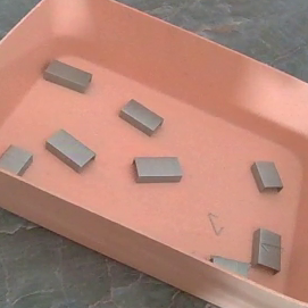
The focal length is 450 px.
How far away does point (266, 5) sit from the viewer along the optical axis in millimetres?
382

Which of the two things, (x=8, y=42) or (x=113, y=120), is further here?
(x=113, y=120)

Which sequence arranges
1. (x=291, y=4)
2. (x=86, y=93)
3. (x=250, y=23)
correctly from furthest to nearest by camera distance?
(x=291, y=4) > (x=250, y=23) > (x=86, y=93)

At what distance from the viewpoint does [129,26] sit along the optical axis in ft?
0.845

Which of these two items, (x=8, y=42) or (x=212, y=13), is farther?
(x=212, y=13)

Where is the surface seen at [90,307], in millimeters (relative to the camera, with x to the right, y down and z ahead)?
(-28, 67, 190)

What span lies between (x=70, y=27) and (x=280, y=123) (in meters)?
0.136

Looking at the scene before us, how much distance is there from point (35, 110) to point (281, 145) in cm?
14.8

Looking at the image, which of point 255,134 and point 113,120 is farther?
point 255,134

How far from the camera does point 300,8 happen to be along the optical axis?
15.48 inches

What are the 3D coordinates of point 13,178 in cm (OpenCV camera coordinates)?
(-5.4, 0.9, 16.9)

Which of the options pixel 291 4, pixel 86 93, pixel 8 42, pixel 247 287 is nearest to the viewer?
pixel 247 287

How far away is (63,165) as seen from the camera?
22.9cm

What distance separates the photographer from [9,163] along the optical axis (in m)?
0.216

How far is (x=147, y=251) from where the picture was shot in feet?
0.595

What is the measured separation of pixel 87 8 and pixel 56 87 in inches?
1.91

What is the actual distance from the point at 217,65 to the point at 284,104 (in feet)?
0.146

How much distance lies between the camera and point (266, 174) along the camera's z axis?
25.5cm

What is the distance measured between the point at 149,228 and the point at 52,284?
55 mm

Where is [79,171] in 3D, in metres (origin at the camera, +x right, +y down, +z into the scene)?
(-0.038, 0.009, 0.227)

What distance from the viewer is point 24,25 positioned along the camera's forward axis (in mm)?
227

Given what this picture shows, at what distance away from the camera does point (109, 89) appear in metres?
0.270

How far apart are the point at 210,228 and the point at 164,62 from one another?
10.1 centimetres
